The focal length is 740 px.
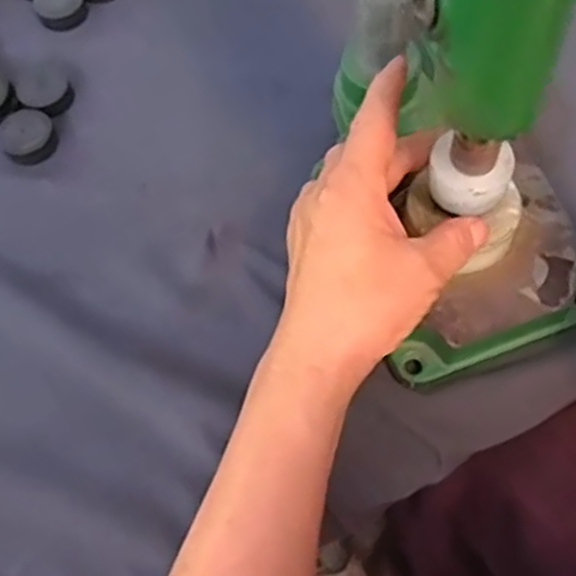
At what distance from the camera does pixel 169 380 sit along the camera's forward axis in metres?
0.393

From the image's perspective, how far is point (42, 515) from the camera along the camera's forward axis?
372 mm

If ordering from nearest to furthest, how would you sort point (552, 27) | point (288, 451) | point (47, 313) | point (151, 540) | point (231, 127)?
point (552, 27) → point (288, 451) → point (151, 540) → point (47, 313) → point (231, 127)

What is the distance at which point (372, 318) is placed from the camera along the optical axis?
31.3 centimetres

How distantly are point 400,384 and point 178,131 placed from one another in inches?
8.31

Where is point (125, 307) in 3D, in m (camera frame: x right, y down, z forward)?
(-0.090, 0.011, 0.417)

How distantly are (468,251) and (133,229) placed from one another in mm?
199

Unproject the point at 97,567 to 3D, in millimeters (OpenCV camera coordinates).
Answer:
(-92, 135, 360)

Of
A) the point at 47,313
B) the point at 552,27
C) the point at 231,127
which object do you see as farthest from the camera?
the point at 231,127

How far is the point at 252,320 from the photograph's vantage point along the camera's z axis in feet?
1.340

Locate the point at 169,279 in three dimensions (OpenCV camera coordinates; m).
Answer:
(-0.067, -0.004, 0.424)

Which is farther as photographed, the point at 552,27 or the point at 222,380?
the point at 222,380

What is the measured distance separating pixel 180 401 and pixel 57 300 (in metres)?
0.095

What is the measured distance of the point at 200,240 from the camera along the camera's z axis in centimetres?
43.3

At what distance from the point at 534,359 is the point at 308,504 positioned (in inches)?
5.83

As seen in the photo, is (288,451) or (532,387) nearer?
(288,451)

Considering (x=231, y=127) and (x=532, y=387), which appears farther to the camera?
(x=231, y=127)

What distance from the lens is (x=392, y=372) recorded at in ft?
1.269

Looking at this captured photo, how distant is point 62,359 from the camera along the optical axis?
404mm

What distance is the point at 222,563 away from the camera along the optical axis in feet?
0.945

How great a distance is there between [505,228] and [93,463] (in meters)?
0.238

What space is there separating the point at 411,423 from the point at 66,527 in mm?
178

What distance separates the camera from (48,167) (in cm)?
45.7
